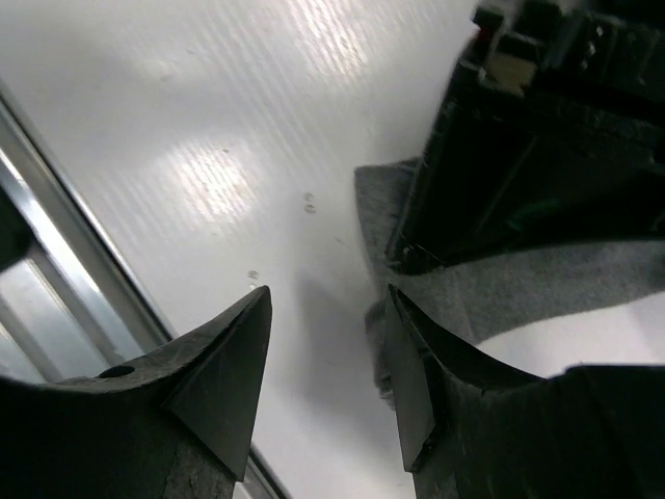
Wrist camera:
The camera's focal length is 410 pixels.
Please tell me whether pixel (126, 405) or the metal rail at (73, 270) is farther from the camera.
The metal rail at (73, 270) is the farther one.
